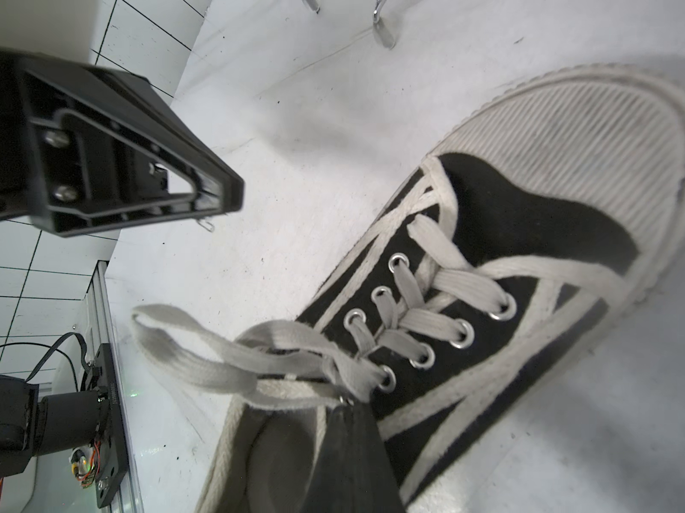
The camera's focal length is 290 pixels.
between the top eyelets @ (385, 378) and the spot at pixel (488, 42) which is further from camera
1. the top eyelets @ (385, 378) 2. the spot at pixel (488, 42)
2. the spot at pixel (488, 42)
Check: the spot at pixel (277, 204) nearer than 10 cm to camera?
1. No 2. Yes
1. No
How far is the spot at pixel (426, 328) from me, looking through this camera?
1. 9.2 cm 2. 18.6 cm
1. 9.2 cm
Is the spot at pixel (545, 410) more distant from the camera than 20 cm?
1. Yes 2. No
2. No
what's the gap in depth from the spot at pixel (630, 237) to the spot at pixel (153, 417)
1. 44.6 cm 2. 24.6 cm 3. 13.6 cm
2. 24.6 cm
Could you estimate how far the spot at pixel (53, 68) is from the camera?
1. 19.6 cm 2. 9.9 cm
2. 9.9 cm
